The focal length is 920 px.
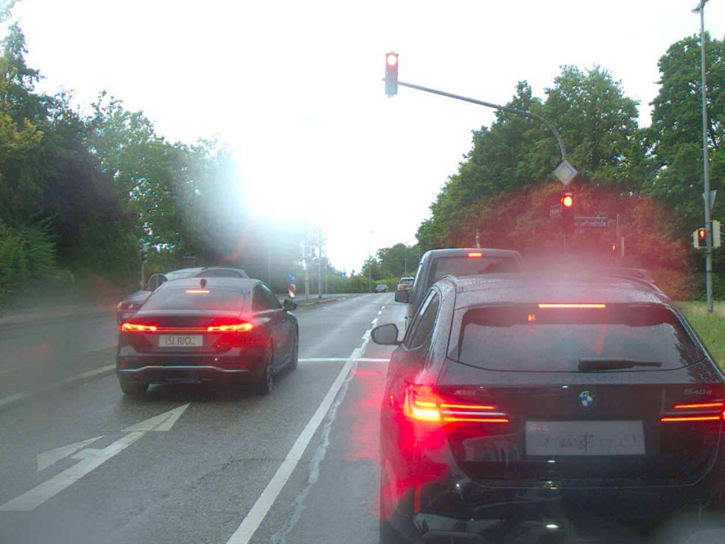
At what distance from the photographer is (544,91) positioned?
6090 centimetres

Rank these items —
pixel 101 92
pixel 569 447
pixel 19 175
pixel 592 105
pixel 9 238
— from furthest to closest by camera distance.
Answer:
pixel 101 92, pixel 592 105, pixel 19 175, pixel 9 238, pixel 569 447

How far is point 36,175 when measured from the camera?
37898 millimetres

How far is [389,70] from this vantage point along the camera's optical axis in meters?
19.2

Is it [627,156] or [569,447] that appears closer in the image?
[569,447]

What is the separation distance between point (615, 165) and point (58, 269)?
33494mm

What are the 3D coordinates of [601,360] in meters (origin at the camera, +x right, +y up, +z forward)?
(1.08, -0.38, 4.09)

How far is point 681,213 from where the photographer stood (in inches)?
1856

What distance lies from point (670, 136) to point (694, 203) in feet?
15.7

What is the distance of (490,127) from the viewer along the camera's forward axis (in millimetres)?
68701

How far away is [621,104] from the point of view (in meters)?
58.8

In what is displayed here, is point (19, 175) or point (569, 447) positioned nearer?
point (569, 447)

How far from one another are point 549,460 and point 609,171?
181 feet

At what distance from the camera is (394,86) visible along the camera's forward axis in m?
19.3

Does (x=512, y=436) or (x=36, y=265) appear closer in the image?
(x=512, y=436)

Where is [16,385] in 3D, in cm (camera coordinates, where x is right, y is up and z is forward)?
(-423, -134, 1180)

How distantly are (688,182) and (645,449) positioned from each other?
48.0 m

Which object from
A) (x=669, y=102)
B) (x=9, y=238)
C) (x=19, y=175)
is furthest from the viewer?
(x=669, y=102)

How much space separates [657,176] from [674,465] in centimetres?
4642

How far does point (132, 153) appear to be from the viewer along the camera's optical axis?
7305cm

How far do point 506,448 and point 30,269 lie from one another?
3551 centimetres

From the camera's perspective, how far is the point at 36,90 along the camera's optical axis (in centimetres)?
4007

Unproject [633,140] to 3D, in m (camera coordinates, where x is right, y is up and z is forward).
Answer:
(15.66, 7.27, 52.31)
